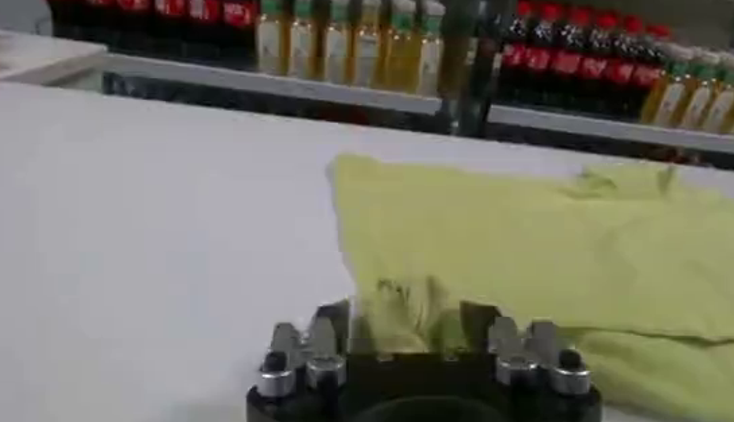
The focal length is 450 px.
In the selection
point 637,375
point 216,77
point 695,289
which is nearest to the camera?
point 637,375

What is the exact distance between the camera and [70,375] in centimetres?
18.3

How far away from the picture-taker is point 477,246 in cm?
32.5

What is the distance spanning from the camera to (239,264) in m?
0.264

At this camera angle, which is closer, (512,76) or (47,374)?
(47,374)

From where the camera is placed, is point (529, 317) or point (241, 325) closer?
point (241, 325)

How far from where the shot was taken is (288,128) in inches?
19.37

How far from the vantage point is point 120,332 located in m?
0.207

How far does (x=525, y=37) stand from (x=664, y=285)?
834 millimetres

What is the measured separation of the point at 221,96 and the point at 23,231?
99.1cm

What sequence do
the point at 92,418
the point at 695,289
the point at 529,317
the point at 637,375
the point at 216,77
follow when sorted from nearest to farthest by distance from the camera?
1. the point at 92,418
2. the point at 637,375
3. the point at 529,317
4. the point at 695,289
5. the point at 216,77

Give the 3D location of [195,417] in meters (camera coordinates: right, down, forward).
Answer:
(-0.066, 0.080, 0.175)

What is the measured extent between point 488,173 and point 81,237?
0.356m

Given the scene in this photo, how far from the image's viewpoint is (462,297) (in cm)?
26.8

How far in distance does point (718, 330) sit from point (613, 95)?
0.960 meters

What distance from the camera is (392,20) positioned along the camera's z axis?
0.986 m

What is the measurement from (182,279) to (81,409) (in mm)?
83

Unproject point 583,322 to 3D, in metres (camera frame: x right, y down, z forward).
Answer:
(0.130, 0.067, 0.261)

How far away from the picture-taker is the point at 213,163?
38.2cm

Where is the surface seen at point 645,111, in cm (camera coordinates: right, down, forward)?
(71.3, -25.5, 110.1)

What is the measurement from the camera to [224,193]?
33.9 centimetres

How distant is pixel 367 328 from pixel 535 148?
42.1cm

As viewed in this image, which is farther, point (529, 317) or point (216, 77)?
point (216, 77)
